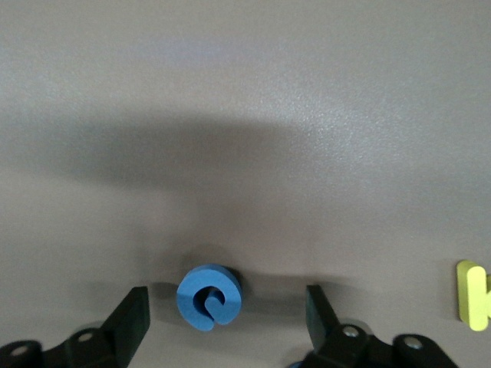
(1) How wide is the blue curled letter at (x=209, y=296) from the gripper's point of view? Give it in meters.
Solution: 0.033 meters
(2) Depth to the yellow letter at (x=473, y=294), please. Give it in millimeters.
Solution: 141 millimeters
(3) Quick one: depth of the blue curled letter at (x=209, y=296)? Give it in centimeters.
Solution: 14.6 centimeters
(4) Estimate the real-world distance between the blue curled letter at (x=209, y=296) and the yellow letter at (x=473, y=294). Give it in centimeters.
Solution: 12.8 centimeters
